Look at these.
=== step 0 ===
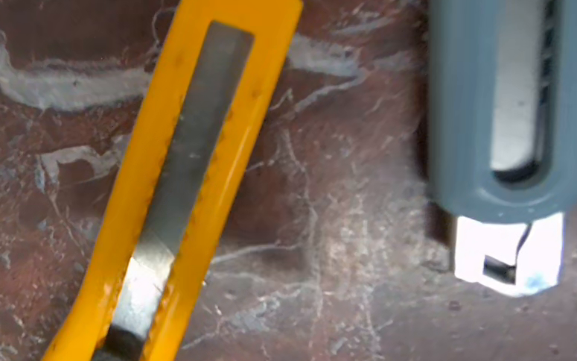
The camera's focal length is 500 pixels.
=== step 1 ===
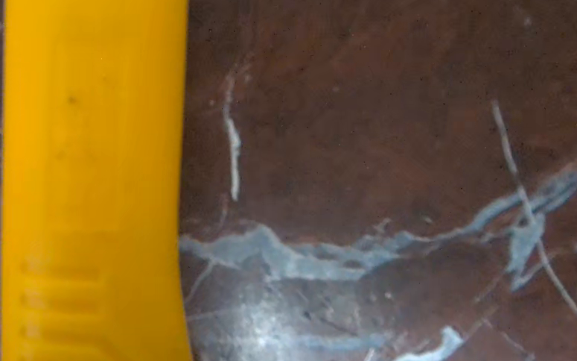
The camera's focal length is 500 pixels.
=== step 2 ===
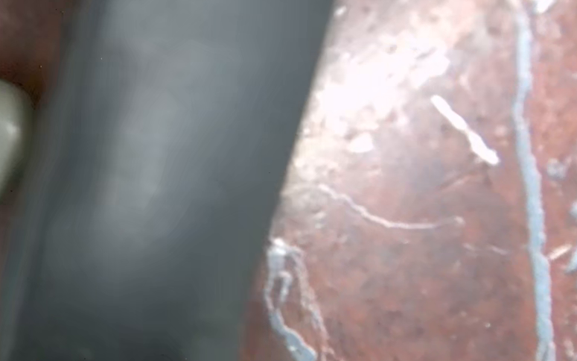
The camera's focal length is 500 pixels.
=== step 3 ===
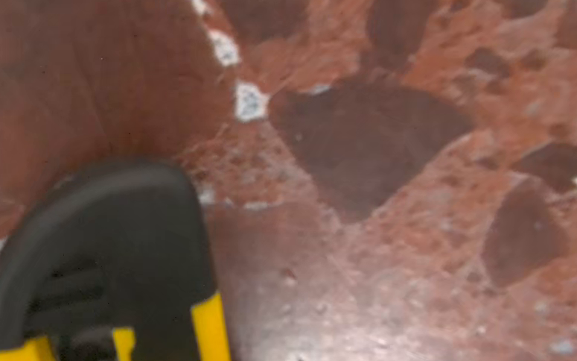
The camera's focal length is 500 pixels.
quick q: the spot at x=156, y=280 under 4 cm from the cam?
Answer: no
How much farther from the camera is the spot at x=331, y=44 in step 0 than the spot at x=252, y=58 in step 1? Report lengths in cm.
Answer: 3.2
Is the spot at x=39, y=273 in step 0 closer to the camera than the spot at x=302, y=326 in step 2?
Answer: no
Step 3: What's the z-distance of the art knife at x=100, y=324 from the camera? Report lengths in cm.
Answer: 7.2
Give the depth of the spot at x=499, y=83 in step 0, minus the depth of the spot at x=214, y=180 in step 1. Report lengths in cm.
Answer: 2.5
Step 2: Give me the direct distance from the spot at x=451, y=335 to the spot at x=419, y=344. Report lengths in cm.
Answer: 0.6
